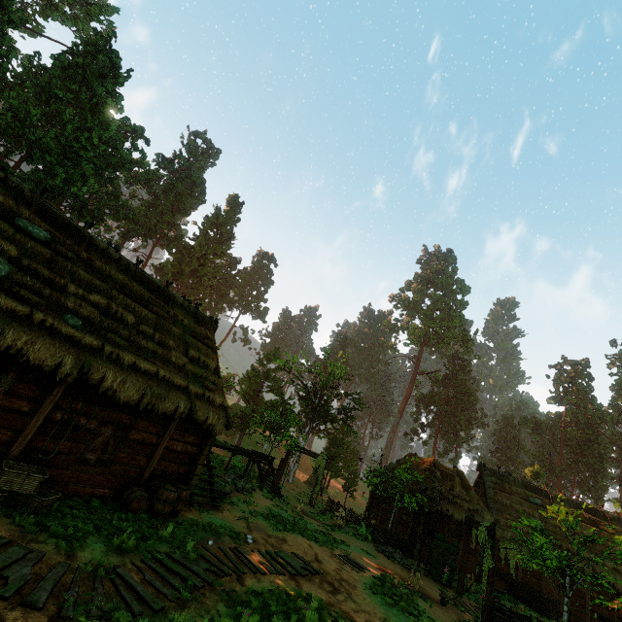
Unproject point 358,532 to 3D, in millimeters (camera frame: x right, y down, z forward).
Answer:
(3000, 14074, 19797)

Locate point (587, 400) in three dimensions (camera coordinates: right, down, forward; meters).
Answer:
(50.70, 16.49, 57.03)

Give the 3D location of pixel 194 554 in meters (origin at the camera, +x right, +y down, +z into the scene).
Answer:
(-3.17, 6.64, 8.48)

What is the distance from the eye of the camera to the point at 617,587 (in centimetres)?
2033

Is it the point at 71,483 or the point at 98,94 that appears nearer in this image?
the point at 71,483

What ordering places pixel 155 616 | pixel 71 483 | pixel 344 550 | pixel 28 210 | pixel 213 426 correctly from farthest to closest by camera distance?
1. pixel 344 550
2. pixel 213 426
3. pixel 28 210
4. pixel 71 483
5. pixel 155 616

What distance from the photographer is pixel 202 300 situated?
49.6 meters

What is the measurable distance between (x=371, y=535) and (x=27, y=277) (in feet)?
73.8

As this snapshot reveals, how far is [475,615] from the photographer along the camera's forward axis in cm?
1339

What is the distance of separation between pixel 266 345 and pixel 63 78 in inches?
1873

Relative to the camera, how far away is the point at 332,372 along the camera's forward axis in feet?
112

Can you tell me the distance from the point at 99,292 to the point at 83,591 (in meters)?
8.38

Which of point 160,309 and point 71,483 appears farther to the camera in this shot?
point 160,309

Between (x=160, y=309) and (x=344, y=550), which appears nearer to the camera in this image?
(x=160, y=309)

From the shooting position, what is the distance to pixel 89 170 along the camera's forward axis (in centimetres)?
3434

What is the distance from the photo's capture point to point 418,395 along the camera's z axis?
215 feet

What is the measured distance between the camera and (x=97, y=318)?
32.8 feet

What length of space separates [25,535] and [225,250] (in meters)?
50.4

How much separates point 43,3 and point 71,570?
6928 cm

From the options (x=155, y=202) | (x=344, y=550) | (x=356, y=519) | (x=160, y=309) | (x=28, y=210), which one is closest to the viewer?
(x=28, y=210)

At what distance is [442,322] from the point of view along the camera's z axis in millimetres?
63156

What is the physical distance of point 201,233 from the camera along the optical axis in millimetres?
51000

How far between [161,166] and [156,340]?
191ft
